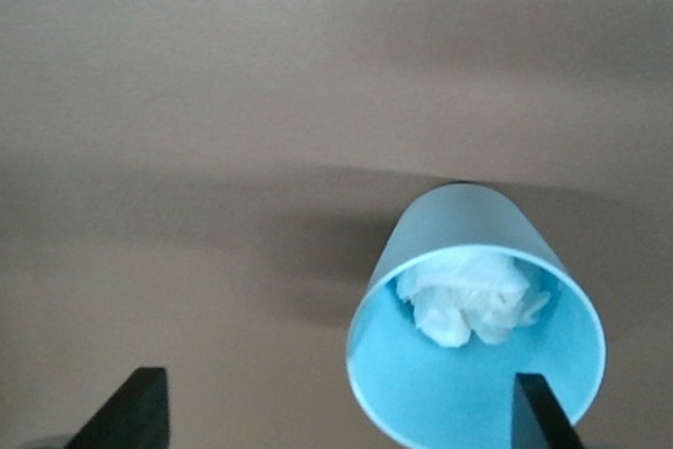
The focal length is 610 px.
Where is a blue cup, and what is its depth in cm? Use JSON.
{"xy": [441, 401], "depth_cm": 20.9}
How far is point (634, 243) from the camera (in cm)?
25.2
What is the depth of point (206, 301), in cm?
27.7
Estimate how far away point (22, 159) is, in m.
0.260
